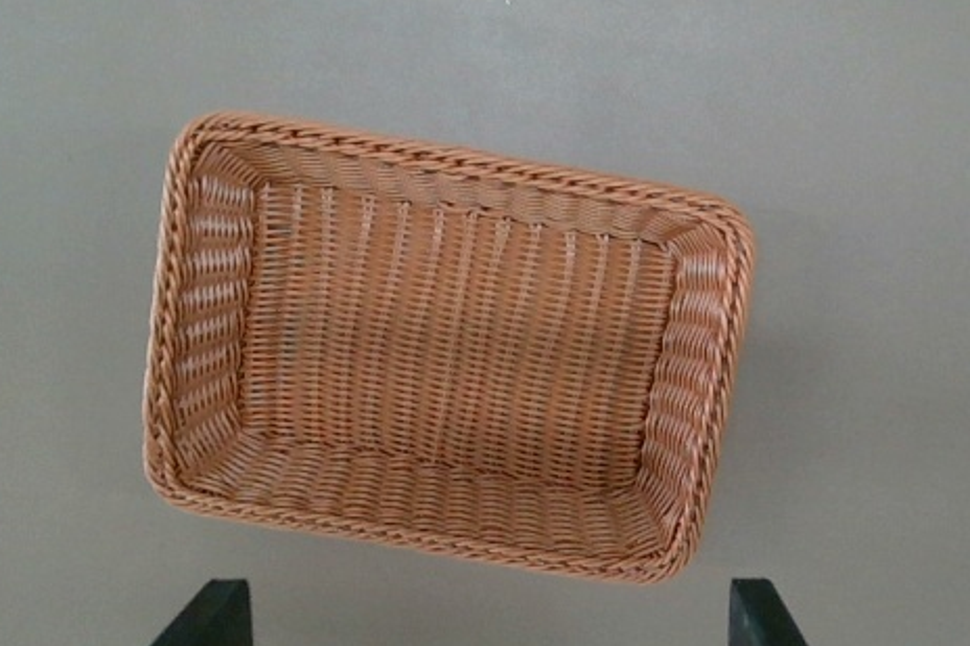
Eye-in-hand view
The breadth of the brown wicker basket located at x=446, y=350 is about 241 millimetres.
